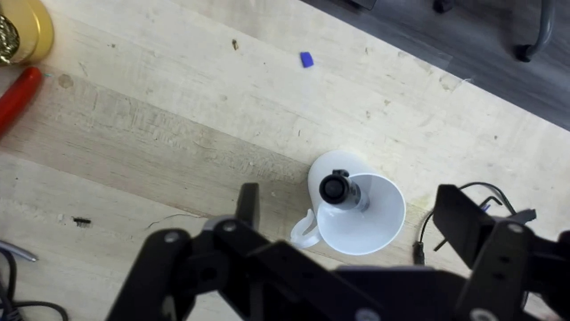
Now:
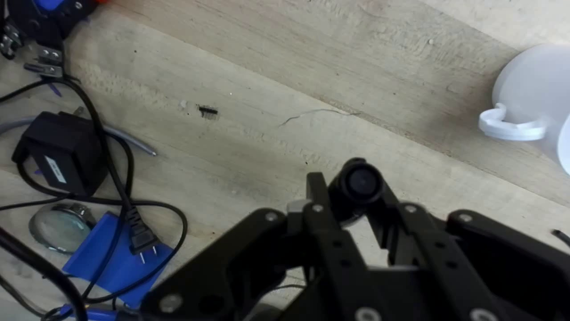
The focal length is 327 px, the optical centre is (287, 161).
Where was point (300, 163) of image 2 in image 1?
hidden
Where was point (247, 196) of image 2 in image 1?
hidden
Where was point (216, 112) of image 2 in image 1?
[89, 221]
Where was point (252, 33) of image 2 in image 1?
[114, 162]
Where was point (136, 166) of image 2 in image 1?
[18, 271]
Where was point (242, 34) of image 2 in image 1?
[106, 163]
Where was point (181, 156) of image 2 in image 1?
[61, 259]
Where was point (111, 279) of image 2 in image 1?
out of view
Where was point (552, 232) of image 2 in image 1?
hidden
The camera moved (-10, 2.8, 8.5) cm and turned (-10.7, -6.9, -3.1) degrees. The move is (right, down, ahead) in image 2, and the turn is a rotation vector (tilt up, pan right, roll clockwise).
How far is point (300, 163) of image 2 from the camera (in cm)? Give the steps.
Match in image 1: hidden, so can't triangulate
Estimated depth: about 29.2 cm
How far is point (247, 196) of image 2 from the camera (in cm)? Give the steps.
Match in image 1: hidden, so can't triangulate
Estimated depth: about 31.2 cm
